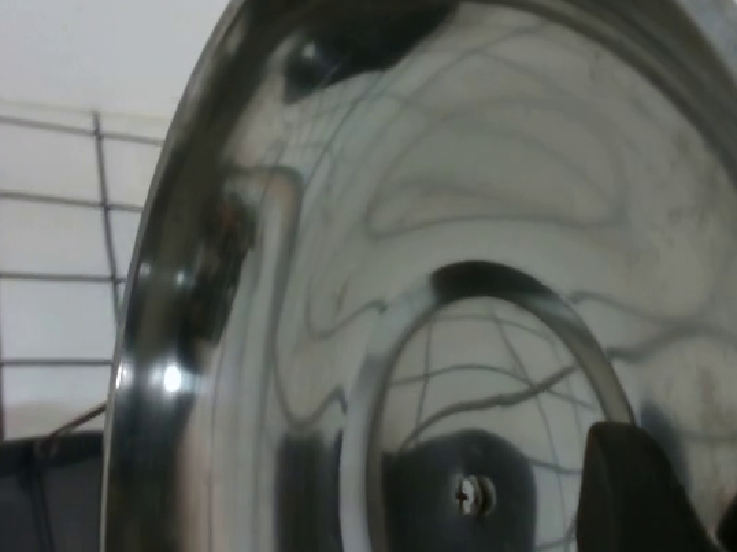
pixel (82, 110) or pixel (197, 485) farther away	pixel (82, 110)
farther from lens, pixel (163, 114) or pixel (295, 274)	pixel (163, 114)
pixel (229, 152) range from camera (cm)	18.5
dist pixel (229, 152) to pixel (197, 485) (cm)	7.8
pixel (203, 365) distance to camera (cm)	19.9
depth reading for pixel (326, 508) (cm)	19.1
